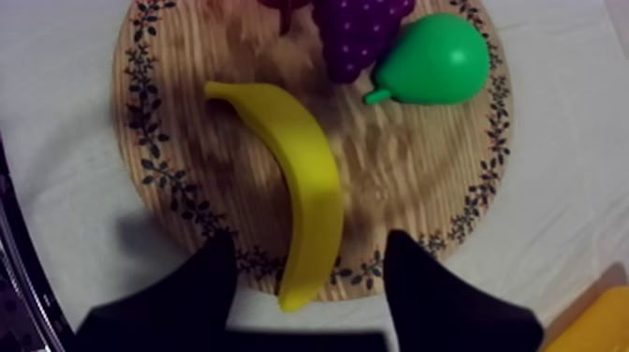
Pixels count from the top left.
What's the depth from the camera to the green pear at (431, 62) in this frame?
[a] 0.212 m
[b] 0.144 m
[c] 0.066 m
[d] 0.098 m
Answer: a
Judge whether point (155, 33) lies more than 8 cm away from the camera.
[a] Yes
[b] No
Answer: a
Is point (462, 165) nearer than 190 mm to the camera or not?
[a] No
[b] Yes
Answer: a
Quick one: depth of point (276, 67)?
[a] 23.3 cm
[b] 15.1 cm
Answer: a
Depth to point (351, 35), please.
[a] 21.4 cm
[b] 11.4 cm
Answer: a
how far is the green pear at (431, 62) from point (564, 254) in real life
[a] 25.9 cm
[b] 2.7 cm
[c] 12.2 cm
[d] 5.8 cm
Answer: a
